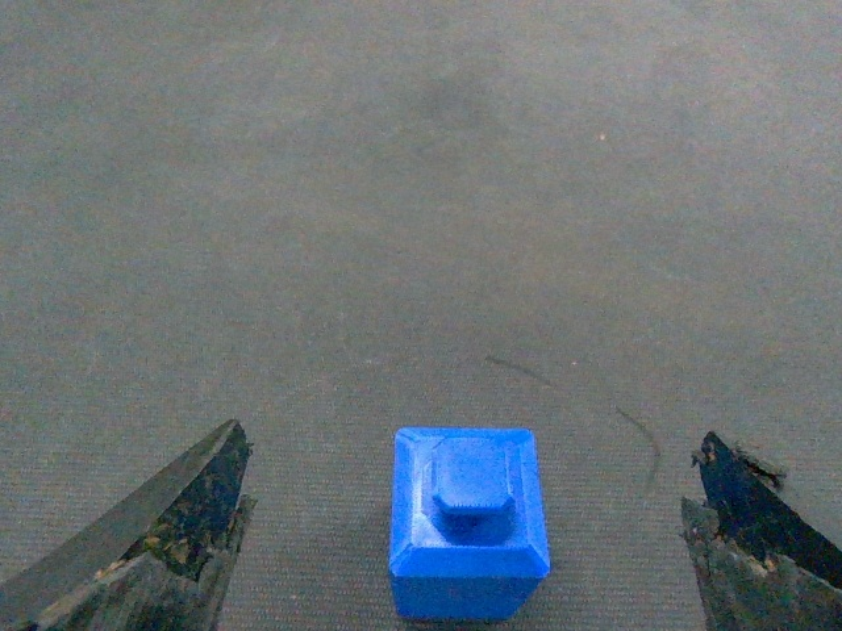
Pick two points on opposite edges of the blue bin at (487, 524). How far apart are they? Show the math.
True size ~ 4.4 cm
Endpoints: (393, 523), (544, 525)
Size in pixels = sqrt((544 - 393)**2 + (525 - 523)**2) = 151 px
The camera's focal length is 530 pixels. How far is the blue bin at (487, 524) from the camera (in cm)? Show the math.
Distance from the camera = focal length * true size / size in pixels = 530 * 4.4 / 151 = 15.4 cm
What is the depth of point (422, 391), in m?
0.267
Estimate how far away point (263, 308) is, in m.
0.301
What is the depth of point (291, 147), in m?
0.418
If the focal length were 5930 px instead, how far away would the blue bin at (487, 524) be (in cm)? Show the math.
Distance from the camera = focal length * true size / size in pixels = 5930 * 4.4 / 151 = 172.8 cm
